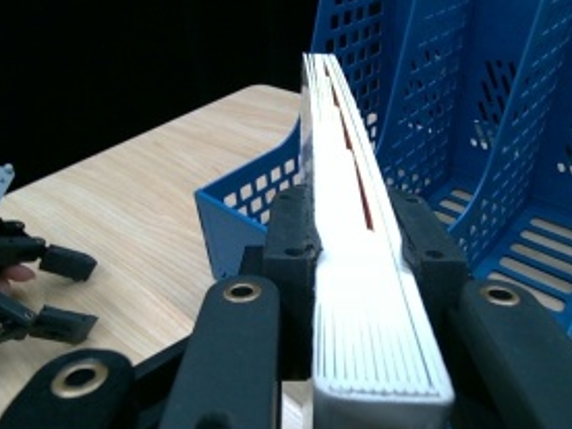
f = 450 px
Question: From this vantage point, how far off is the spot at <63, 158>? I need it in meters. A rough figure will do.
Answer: About 1.17 meters.

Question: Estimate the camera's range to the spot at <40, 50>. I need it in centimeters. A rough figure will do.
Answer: About 105 centimeters.

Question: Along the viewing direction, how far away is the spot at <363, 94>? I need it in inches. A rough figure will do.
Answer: About 18 inches.

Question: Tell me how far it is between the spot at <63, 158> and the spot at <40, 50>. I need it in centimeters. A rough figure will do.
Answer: About 26 centimeters.

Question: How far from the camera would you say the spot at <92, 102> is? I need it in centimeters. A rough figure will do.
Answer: About 118 centimeters.

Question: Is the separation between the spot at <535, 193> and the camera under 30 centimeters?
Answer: No.

